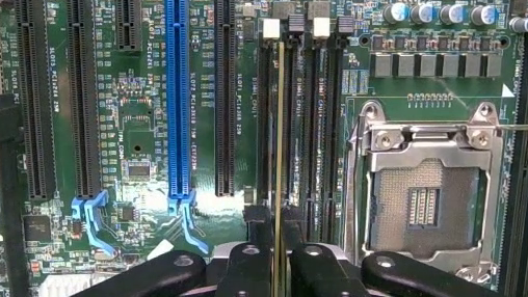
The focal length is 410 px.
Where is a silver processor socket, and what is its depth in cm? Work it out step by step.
Pixel: (425, 195)
Edges: (347, 182), (497, 192)
Size in pixels = sqrt((497 - 347)**2 + (192 - 182)**2) = 150 px
Physical size ~ 7.6 cm
Distance = focal length * physical size / size in pixels = 410 * 7.6 / 150 = 20.8 cm
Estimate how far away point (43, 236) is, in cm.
19.1
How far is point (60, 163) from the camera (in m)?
0.19
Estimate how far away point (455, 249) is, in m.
0.20
